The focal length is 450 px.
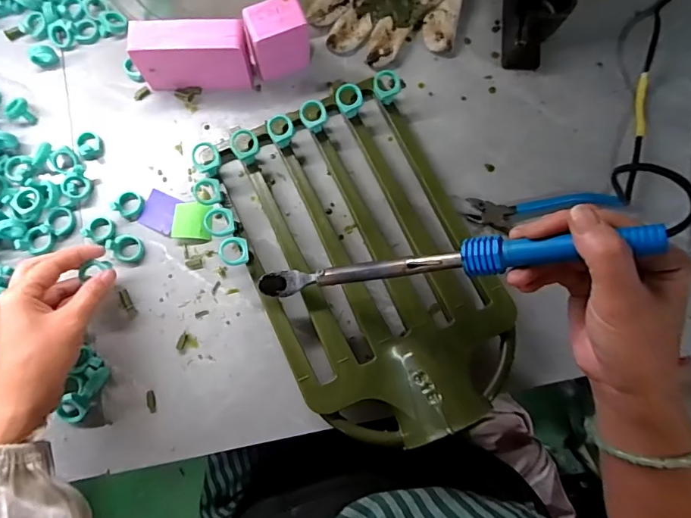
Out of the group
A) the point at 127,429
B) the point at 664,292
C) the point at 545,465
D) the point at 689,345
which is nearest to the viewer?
the point at 664,292

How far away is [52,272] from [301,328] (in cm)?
21.8

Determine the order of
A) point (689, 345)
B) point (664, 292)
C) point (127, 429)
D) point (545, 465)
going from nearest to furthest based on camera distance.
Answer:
1. point (664, 292)
2. point (127, 429)
3. point (689, 345)
4. point (545, 465)

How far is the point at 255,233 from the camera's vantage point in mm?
446

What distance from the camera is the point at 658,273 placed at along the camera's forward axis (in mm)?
277

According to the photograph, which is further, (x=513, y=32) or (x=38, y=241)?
(x=513, y=32)

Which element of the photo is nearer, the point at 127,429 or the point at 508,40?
the point at 127,429

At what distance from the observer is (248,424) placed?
0.411 metres

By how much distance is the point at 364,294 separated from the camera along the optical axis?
1.328 feet

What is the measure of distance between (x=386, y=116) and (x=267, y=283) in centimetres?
21.3

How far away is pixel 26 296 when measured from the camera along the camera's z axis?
0.331 meters

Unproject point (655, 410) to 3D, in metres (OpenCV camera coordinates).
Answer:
(0.189, 0.093, 0.296)

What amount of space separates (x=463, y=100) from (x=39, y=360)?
1.504 ft

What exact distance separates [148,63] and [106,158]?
0.361 ft

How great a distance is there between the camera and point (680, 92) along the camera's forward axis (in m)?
0.514

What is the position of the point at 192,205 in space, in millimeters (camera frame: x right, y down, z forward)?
(-156, -54, 446)

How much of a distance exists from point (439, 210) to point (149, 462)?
14.05 inches

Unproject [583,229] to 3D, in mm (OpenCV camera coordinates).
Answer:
(136, -17, 273)

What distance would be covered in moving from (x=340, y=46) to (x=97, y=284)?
339 millimetres

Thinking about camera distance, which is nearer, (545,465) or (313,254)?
(313,254)

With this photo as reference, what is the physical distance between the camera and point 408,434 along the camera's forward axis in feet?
1.241

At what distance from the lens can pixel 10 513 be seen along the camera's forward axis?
0.272 metres

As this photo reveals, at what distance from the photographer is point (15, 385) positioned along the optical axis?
30.0cm
